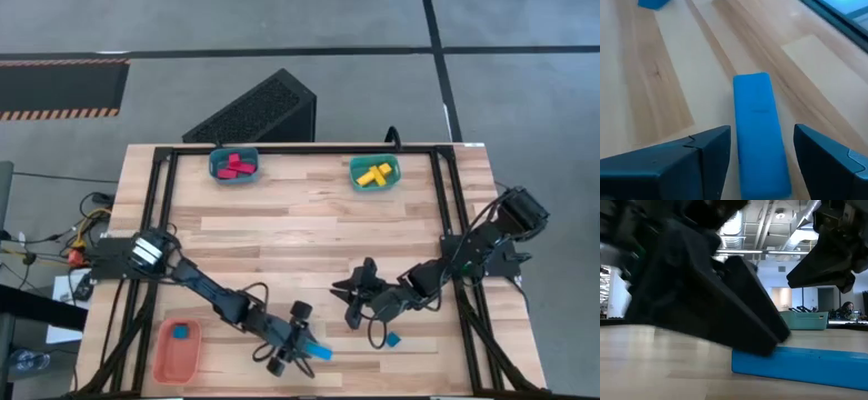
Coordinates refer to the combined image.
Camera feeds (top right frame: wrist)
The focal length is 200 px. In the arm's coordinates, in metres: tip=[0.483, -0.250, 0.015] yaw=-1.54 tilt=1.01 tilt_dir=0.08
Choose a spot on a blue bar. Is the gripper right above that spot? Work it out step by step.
Blue bar: at (758, 132)
Where the gripper would land: (761, 133)
Offset right in the picture ≈ -0.002 m
Offset up in the picture ≈ -0.004 m
Picture right, in the arm's axes = (cos(yaw), sin(yaw)) = (cos(-1.54), sin(-1.54)) = (0.031, -1.000)
Picture up, in the arm's axes = (-sin(yaw), cos(yaw)) = (1.000, 0.031)
Move = offset right × picture right + offset up × picture up = -0.002 × (0.031, -1.000) + (-0.004) × (1.000, 0.031) = (-0.004, 0.002) m
Target = tip + move = (0.483, -0.250) + (-0.004, 0.002) = (0.479, -0.248) m
Distance to move = √((-0.004)² + 0.002²) = 0.004 m
Lined up (within 0.02 m)? 0.004 < 0.02, so yes
